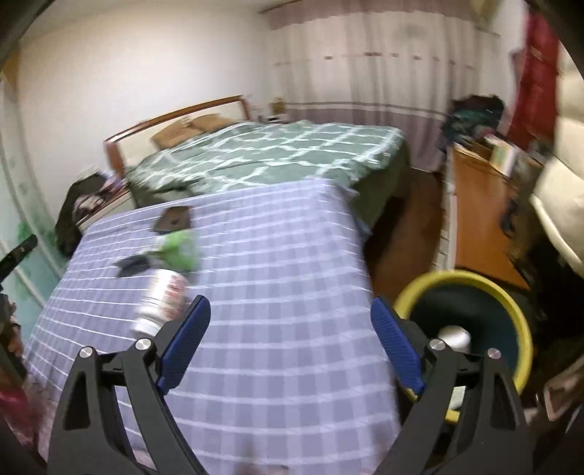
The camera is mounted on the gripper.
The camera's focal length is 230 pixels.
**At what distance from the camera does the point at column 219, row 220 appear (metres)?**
0.38

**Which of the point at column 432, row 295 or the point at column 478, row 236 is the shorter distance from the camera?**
point at column 432, row 295

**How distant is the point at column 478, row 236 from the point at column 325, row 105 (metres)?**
2.80

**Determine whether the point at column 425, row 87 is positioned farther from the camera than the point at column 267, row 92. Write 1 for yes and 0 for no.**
0

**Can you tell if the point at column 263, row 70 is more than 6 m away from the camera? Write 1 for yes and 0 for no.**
0

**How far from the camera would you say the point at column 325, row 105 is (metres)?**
2.65

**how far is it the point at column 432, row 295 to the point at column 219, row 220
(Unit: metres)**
0.38

